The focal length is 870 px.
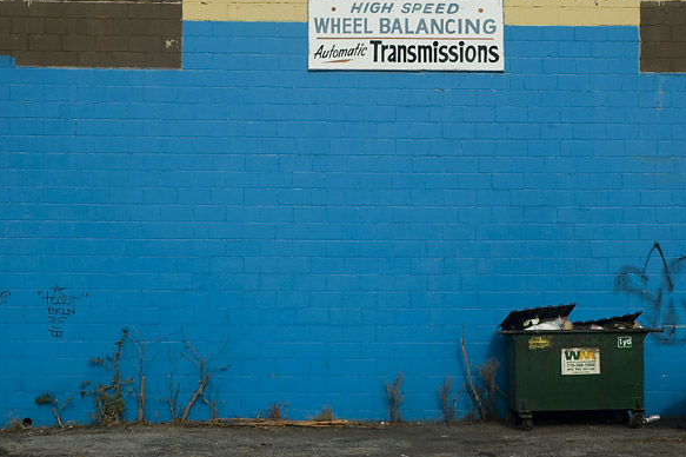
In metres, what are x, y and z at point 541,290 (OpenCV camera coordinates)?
(2.48, 0.77, 10.89)

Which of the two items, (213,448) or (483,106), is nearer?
(213,448)

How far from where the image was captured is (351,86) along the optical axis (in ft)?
36.0

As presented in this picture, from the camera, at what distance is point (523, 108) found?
1100 cm

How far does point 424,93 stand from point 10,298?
5691 mm

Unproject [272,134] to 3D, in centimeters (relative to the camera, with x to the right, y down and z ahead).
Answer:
(-88, -117, 1089)

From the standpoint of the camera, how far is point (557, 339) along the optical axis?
1009 cm

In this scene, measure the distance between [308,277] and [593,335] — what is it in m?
3.45

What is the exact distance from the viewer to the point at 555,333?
10072 millimetres

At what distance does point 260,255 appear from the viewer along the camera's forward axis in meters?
10.8

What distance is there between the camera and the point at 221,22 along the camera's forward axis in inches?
432

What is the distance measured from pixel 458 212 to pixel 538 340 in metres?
1.89

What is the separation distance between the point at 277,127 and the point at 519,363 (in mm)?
4094

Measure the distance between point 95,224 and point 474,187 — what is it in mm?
4711

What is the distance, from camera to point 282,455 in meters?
8.94

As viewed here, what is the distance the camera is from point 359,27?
10978 mm

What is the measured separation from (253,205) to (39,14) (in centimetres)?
359

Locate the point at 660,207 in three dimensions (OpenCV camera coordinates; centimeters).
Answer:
(400, -26, 1098)

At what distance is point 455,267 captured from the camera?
10848mm

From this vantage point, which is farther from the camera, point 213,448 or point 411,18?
point 411,18
